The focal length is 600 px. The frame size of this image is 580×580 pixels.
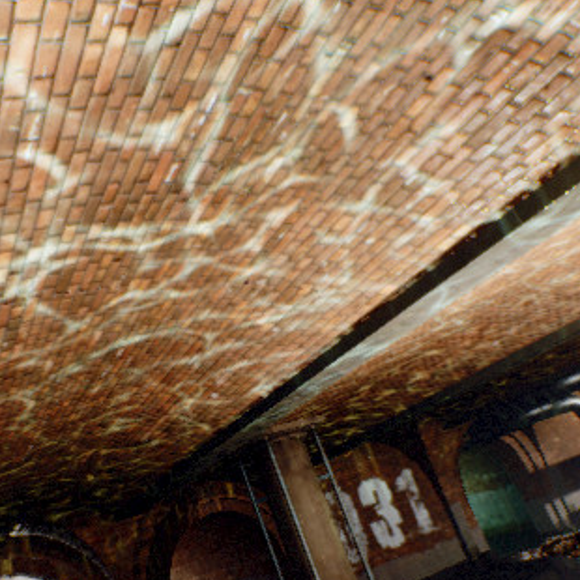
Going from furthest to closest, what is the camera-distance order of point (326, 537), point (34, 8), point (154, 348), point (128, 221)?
point (326, 537), point (154, 348), point (128, 221), point (34, 8)

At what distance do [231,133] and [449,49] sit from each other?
1075mm

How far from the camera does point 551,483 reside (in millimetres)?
20233

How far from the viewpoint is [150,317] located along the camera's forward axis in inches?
179

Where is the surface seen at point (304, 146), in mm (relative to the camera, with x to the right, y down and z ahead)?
(43, -719, 3452)

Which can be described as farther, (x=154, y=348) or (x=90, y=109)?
(x=154, y=348)

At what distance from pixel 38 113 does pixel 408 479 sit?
1669 cm

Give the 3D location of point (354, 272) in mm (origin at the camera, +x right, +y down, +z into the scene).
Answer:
(456, -86, 4798)

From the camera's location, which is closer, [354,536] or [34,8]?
[34,8]

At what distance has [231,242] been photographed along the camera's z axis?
159 inches

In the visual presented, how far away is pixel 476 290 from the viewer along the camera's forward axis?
23.7 ft

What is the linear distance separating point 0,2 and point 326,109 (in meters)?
1.68

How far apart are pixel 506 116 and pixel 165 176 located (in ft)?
6.21

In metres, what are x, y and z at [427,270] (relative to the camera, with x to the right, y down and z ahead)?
(1.03, -0.09, 4.98)

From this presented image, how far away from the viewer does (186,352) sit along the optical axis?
5.37 m

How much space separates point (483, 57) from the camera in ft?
10.9

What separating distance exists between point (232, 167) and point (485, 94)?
1.35 meters

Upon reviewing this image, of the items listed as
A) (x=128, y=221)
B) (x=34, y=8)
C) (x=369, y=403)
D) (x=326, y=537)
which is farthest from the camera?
(x=369, y=403)

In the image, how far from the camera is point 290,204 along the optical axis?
3888 mm

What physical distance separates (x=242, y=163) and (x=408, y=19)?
0.98 m

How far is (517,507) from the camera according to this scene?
2124cm

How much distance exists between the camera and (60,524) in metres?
10.3

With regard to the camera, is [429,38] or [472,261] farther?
[472,261]
